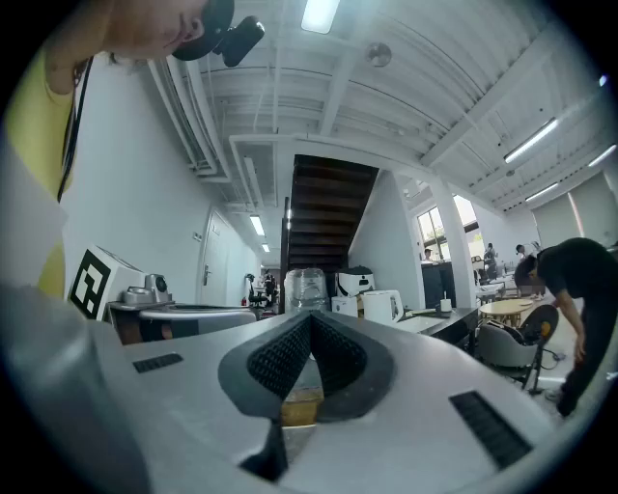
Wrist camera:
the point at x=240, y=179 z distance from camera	2.12 meters.
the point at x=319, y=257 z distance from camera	3.33 meters.
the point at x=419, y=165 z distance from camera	1.77 meters.
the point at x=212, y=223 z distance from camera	2.32 meters.
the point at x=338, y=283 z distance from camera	2.29 meters.
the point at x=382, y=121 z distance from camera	1.39 meters.
